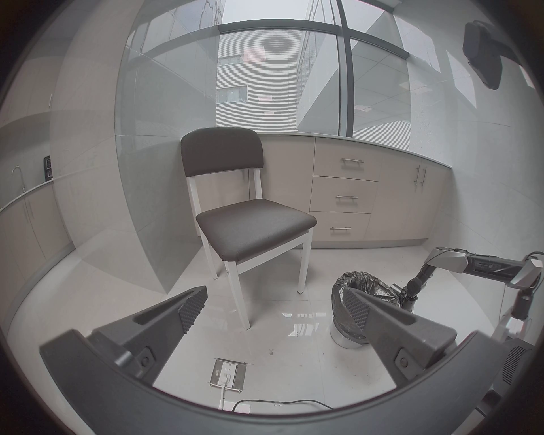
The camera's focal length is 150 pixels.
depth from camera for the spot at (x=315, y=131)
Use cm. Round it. Maybe 123 centimetres.
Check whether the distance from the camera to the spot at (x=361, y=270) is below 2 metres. Yes
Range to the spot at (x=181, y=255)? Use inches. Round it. Depth: 32 inches.
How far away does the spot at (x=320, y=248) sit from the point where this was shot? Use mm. 1104 millimetres.
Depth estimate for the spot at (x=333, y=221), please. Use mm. 934 millimetres.
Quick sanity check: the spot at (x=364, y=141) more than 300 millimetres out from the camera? Yes
